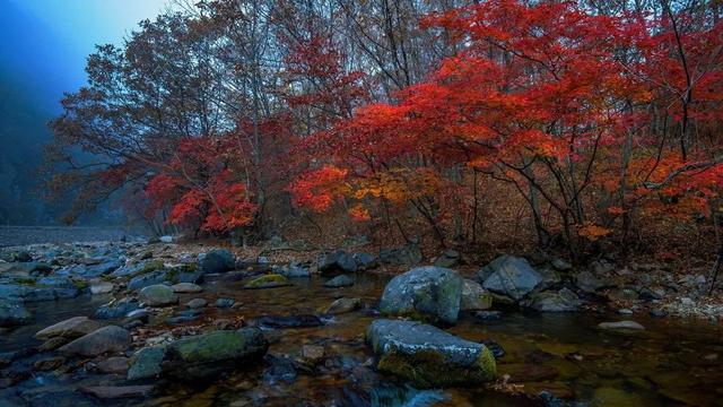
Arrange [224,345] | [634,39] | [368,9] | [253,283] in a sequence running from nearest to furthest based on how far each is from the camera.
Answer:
[224,345], [634,39], [253,283], [368,9]

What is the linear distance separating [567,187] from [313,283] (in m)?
6.54

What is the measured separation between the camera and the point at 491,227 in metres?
13.1

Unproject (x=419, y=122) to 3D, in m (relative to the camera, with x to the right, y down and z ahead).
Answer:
(1.23, -1.70, 8.69)

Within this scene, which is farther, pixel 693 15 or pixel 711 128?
pixel 711 128

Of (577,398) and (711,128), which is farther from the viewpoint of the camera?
(711,128)

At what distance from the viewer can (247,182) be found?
18.1 metres

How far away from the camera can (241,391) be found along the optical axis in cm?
464

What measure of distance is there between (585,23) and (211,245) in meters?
19.0

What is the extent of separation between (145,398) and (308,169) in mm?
13702

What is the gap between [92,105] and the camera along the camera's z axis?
20203 mm

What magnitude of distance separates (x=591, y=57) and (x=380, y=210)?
1006 cm

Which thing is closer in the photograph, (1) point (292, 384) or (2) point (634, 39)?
(1) point (292, 384)

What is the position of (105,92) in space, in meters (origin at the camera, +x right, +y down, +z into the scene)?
(-12.60, -5.48, 20.31)

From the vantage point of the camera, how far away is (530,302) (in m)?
7.95

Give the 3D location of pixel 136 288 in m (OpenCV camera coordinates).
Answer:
(-5.63, 2.13, 10.30)

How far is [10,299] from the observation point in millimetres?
8570

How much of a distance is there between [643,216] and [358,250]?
8.42 m

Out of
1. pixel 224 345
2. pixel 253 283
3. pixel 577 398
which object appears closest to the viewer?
pixel 577 398

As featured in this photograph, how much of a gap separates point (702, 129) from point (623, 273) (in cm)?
666

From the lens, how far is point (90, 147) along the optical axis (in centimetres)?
2047

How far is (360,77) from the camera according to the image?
1276 cm

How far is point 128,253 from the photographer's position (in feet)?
65.5
